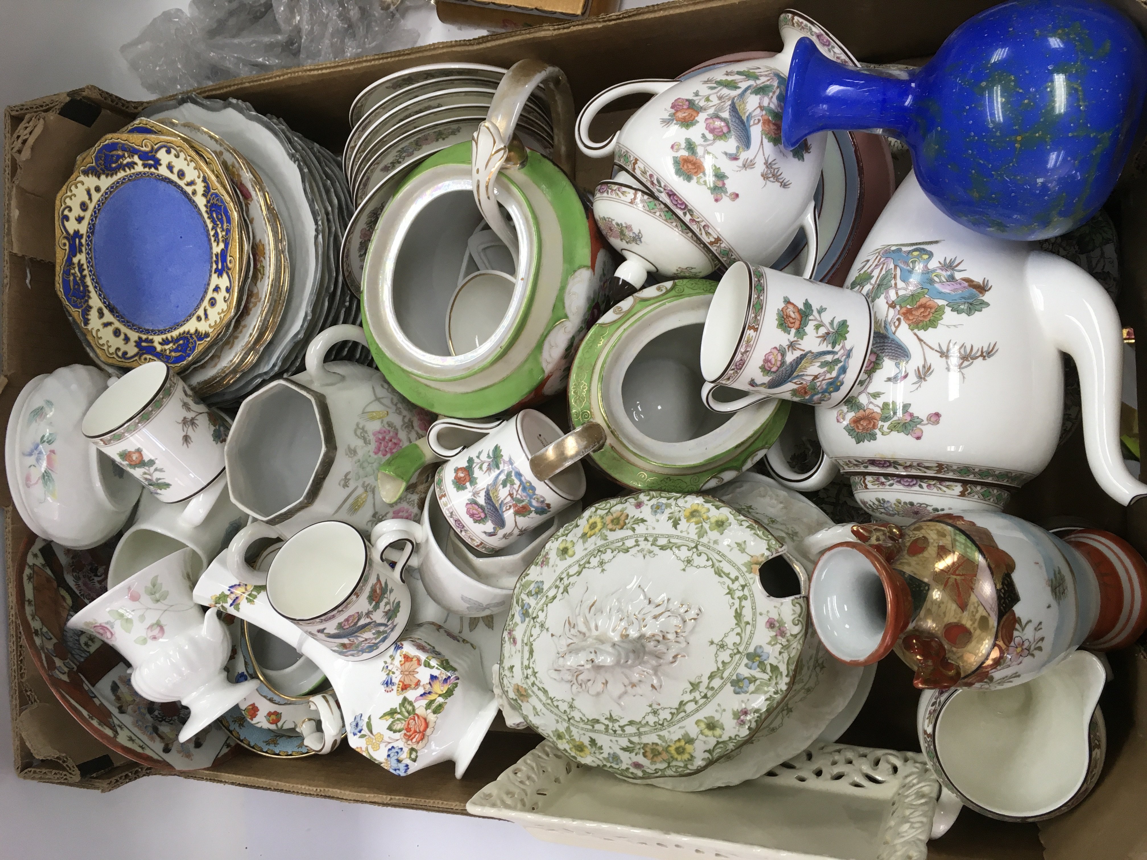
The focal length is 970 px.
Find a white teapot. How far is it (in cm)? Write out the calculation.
Location: (717, 159)
Endpoints: (621, 270), (839, 43)
Size in pixels = √((839 − 621)² + (270 − 43)²) = 315 px
Physical size ≈ 16.3 cm
Distance = focal length × physical size / size in pixels = 970 × 16.3 / 315 = 50.2 cm
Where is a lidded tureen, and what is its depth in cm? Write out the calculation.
Location: (653, 634)
Endpoints: (504, 701), (802, 570)
Size in pixels = √((802 − 504)² + (701 − 570)²) = 326 px
Physical size ≈ 17.2 cm
Distance = focal length × physical size / size in pixels = 970 × 17.2 / 326 = 51.2 cm
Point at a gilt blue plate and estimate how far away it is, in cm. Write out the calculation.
Location: (148, 250)
Endpoints: (134, 135), (162, 360)
Size in pixels = √((162 − 134)² + (360 − 135)²) = 227 px
Physical size ≈ 15.2 cm
Distance = focal length × physical size / size in pixels = 970 × 15.2 / 227 = 65.0 cm
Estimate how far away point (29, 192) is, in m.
0.671
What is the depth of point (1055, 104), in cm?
39.8
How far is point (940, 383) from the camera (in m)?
0.458
